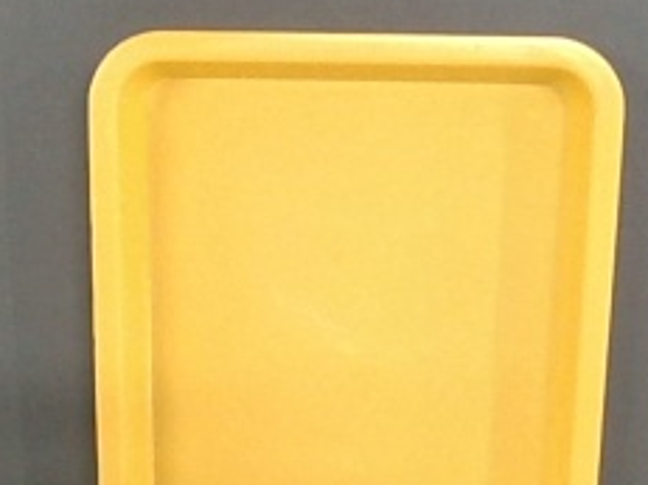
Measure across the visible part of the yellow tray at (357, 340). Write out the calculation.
True size ≈ 26.6 cm
Edges: (94, 339), (607, 349)
Size in pixels = √((607 - 94)² + (349 - 339)²) = 513 px
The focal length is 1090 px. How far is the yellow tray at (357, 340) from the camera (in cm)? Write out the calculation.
Distance from the camera = focal length · true size / size in pixels = 1090 · 26.6 / 513 = 56.5 cm
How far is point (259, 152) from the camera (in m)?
0.567
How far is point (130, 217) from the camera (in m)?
0.560
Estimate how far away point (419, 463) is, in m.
0.601
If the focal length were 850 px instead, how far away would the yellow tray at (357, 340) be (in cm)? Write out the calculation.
Distance from the camera = focal length · true size / size in pixels = 850 · 26.6 / 513 = 44.1 cm
